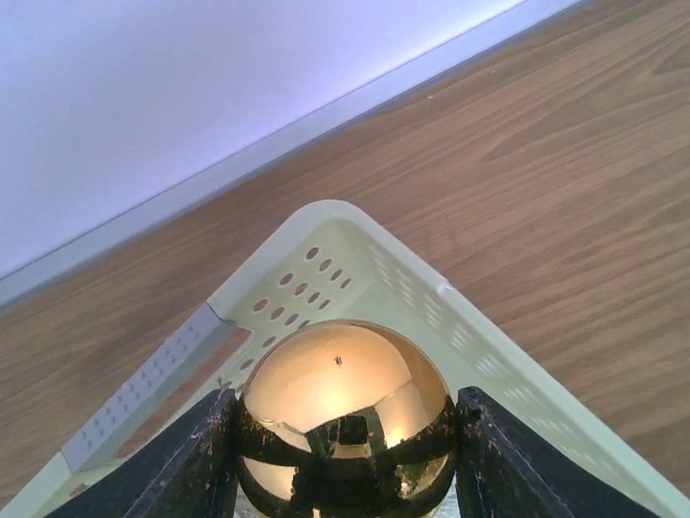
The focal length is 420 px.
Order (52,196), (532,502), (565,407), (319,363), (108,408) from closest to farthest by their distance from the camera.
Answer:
(532,502) < (319,363) < (565,407) < (108,408) < (52,196)

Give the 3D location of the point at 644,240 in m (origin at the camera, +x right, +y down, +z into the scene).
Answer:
(0.147, -0.011, 0.204)

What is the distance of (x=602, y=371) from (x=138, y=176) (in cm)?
29.9

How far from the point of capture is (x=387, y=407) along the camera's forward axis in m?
0.081

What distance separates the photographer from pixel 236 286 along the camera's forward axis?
158 mm

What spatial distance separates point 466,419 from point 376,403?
2.0 centimetres

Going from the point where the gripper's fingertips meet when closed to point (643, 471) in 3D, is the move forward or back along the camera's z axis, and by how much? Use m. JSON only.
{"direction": "forward", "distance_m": 0.018}

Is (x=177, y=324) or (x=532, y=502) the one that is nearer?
(x=532, y=502)

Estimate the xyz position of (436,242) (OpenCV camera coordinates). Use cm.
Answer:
(5.0, -1.2, 23.0)

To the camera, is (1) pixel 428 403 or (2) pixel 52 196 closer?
(1) pixel 428 403

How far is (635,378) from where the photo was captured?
0.190 metres

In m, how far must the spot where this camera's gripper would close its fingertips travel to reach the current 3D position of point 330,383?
0.018

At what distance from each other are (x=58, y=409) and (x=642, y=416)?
1.052ft

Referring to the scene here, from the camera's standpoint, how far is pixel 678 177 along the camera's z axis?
0.683ft

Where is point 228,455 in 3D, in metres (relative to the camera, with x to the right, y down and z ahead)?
(-0.024, 0.039, 0.086)

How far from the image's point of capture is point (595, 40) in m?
0.238

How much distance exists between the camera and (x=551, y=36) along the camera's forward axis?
0.245 m

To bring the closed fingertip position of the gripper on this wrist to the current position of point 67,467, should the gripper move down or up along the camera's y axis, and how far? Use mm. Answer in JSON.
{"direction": "down", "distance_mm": 37}

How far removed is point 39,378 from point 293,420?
0.274 m

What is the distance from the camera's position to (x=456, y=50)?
268 mm

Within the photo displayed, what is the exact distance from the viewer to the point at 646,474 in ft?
0.371

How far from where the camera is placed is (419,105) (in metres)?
0.255

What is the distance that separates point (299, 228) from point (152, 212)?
0.185m

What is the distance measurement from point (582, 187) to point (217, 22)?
0.206 metres

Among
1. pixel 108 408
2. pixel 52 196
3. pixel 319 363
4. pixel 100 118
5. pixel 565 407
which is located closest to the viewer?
pixel 319 363

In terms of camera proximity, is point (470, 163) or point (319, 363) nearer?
point (319, 363)

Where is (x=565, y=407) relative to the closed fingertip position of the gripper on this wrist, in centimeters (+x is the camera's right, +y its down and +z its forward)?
(6.3, 0.7, 2.6)
